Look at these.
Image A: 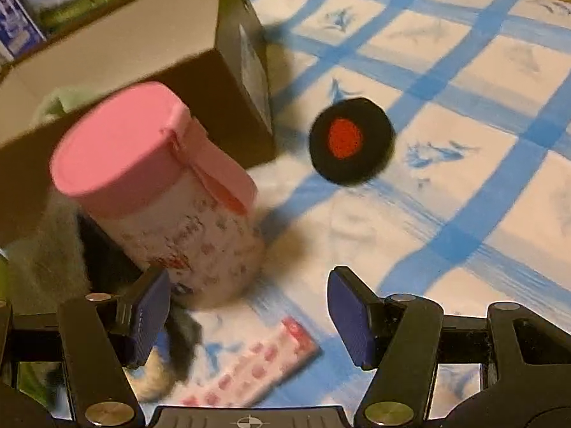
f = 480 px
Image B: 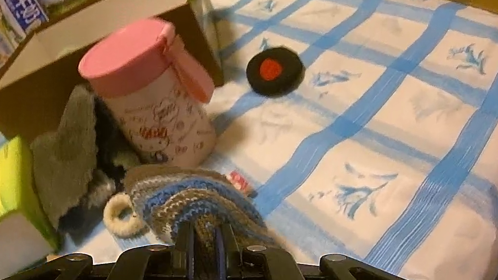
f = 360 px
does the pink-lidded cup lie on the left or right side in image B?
Left

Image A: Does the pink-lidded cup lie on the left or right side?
Left

